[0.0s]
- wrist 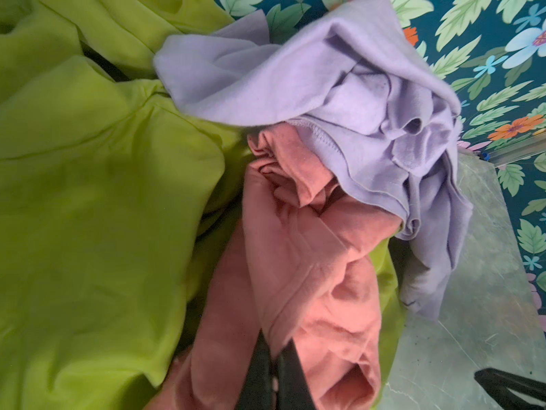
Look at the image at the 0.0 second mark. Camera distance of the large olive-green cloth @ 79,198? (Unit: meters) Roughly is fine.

0.13

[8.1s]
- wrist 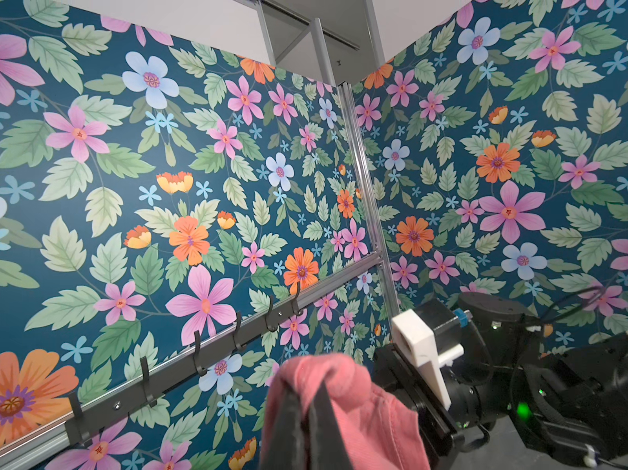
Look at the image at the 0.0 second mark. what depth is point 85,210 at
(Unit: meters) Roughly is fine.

0.13

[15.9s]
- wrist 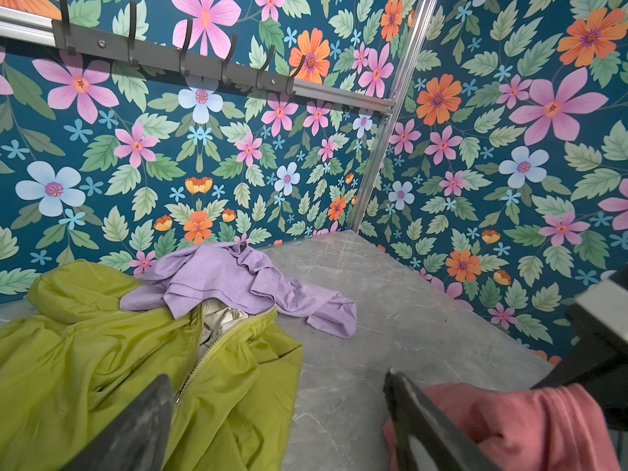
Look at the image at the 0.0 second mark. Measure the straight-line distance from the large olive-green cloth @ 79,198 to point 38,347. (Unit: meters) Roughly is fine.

0.07

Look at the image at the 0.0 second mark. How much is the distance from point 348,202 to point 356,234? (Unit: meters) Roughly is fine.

0.03

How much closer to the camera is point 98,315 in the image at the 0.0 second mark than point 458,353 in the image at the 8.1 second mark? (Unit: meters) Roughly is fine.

0.10

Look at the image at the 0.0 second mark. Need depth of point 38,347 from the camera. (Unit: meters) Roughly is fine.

0.11

